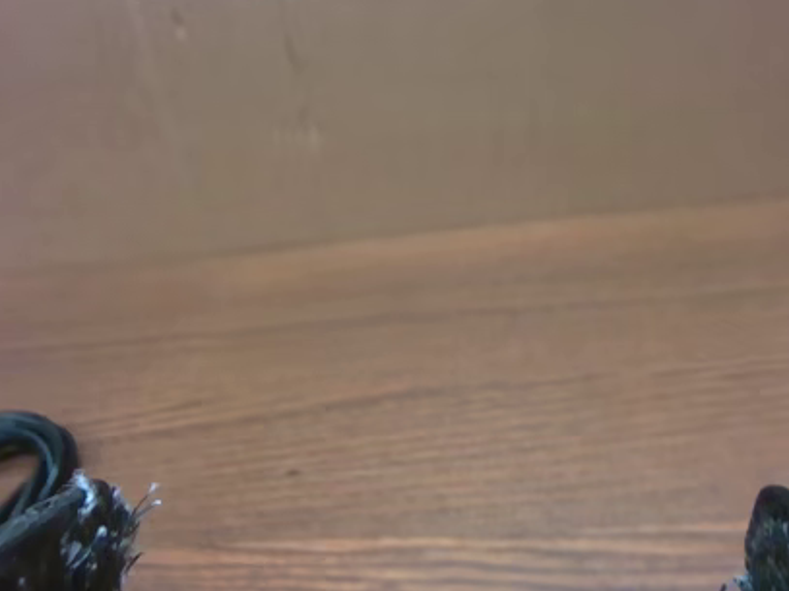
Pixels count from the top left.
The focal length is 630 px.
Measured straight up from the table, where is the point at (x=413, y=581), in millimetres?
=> Approx. 0mm
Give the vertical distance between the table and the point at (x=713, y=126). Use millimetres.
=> Approx. 74mm
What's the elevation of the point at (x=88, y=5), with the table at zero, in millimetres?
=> Approx. 251mm
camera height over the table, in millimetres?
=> Approx. 247mm
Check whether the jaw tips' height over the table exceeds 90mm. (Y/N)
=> Y
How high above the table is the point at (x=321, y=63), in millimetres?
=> Approx. 173mm
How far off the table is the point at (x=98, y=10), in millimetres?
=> Approx. 245mm
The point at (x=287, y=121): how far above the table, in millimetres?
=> Approx. 126mm
